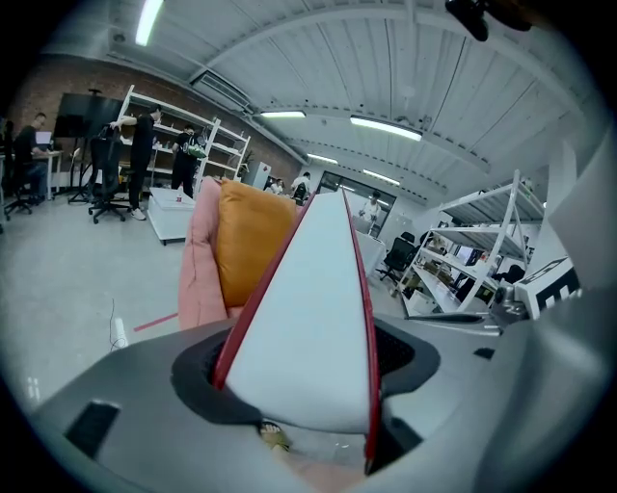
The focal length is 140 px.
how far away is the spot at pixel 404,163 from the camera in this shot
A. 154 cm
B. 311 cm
B. 311 cm

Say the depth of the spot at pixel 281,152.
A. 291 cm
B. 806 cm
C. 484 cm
C. 484 cm

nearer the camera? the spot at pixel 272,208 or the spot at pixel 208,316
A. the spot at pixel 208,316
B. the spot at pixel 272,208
A. the spot at pixel 208,316

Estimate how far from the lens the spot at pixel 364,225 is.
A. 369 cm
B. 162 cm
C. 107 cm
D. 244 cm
D. 244 cm

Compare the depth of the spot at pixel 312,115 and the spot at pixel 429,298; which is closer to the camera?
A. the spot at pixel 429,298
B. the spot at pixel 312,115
A. the spot at pixel 429,298

